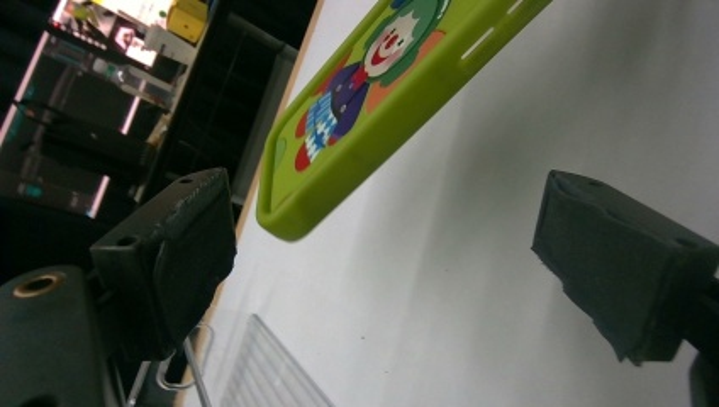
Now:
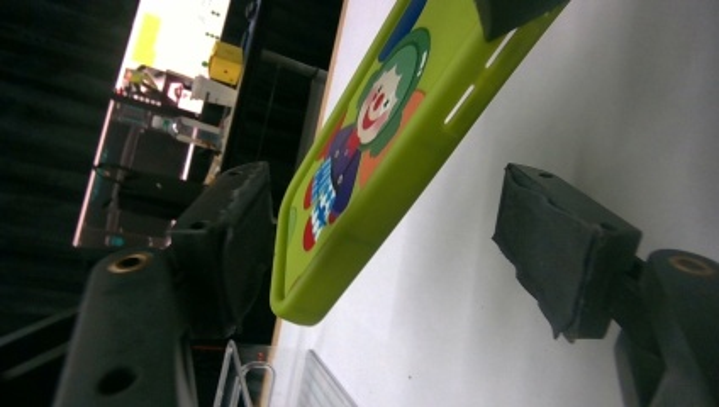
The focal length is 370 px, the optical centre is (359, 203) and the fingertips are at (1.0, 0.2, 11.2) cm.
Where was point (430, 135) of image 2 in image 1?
[446, 69]
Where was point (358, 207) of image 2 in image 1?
[365, 129]
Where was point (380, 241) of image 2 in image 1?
[380, 162]
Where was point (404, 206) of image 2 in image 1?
[413, 127]
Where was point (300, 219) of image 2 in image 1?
[292, 146]
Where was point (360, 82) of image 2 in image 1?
[368, 26]
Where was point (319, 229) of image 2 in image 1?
[316, 152]
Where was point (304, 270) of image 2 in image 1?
[296, 188]
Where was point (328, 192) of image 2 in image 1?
[327, 120]
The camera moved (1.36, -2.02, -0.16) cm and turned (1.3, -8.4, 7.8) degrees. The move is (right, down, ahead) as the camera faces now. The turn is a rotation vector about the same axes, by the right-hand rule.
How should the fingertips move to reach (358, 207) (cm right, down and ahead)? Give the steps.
Same point in image 1: (365, 129)
Lens distortion: small
With the camera's turn undone = (365, 129) rotated by (-1.3, 8.4, -7.8) degrees = (410, 133)
Parallax in y = 133 − 207 = -74 px
Pixels from centre = 133 − 203 = -70 px
Depth = (focal length × move down − pixels from centre × move ahead) ÷ parallax = (370 × (-2.02) − (-70) × (-0.16)) ÷ (-74) = (-747.4 − 11.2) ÷ (-74) = -758.6 ÷ (-74) = 10.3 cm
Right of the camera = (x − centre x) × depth ÷ focal length = (358 − 359) × 10.3 ÷ 370 = 0.0 cm
Down from the camera = (y − centre y) × depth ÷ focal length = (207 − 203) × 10.3 ÷ 370 = 0.1 cm
Offset = (right, down, depth) − fingertips = (0.0, 0.1, 10.3) − (1.0, 0.2, 11.2) = (-1.0, -0.1, -0.9) cm
Between the fingers? yes
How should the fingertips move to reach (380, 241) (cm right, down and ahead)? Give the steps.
Same point in image 1: (380, 162)
Lens distortion: small
With the camera's turn undone = (380, 162) rotated by (-1.3, 8.4, -7.8) degrees = (430, 164)
Parallax in y = 164 − 241 = -77 px
Pixels from centre = 164 − 203 = -39 px
Depth = (focal length × move down − pixels from centre × move ahead) ÷ parallax = (370 × (-2.02) − (-39) × (-0.16)) ÷ (-77) = (-747.4 − 6.24) ÷ (-77) = -753.64 ÷ (-77) = 9.8 cm
Right of the camera = (x − centre x) × depth ÷ focal length = (380 − 359) × 9.8 ÷ 370 = 0.6 cm
Down from the camera = (y − centre y) × depth ÷ focal length = (241 − 203) × 9.8 ÷ 370 = 1.0 cm
Offset = (right, down, depth) − fingertips = (0.6, 1.0, 9.8) − (1.0, 0.2, 11.2) = (-0.4, 0.8, -1.4) cm
Between the fingers? yes
